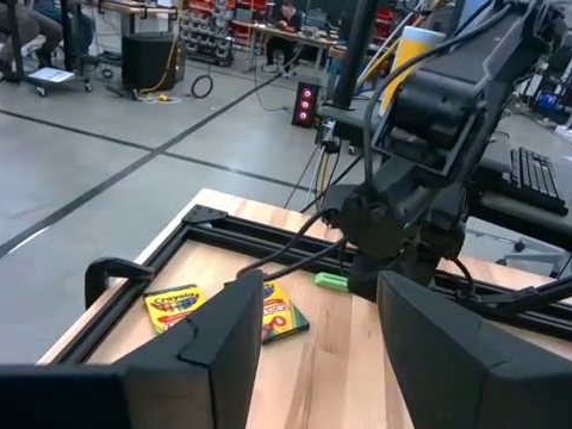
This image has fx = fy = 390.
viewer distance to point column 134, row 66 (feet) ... 13.0
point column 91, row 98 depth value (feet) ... 12.3
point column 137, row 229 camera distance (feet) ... 6.8
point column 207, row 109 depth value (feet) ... 13.5
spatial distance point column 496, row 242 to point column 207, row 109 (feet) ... 9.9
